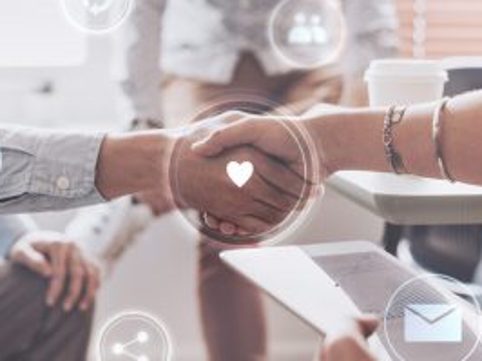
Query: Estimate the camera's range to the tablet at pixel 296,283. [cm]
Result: It's 112.0 cm away.
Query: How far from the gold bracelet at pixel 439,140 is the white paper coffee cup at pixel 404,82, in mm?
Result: The distance is about 79 mm.
